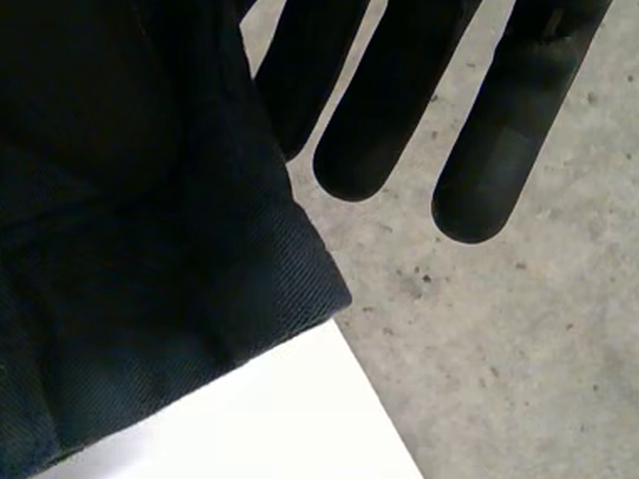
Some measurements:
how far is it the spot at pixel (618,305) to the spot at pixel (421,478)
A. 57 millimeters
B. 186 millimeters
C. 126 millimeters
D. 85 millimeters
B
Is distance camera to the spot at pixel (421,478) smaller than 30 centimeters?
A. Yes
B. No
B
